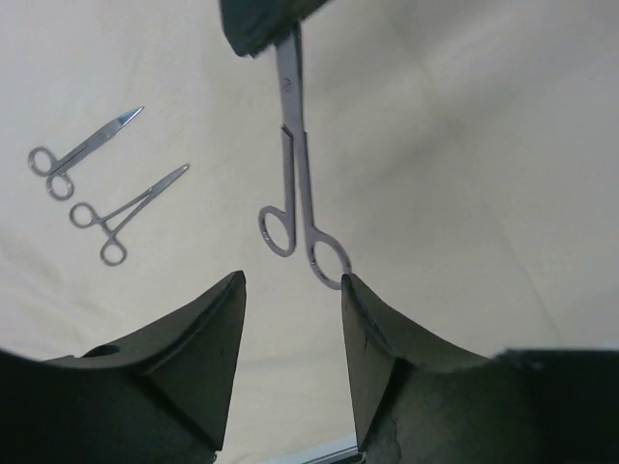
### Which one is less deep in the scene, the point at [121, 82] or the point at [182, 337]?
The point at [182, 337]

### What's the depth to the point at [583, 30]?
9.9 inches

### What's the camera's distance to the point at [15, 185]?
14.6 inches

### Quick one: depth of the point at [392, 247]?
12.7 inches

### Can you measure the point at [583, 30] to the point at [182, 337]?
12.3 inches

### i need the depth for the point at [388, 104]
11.3 inches

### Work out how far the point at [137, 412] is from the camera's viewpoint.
2.2 inches

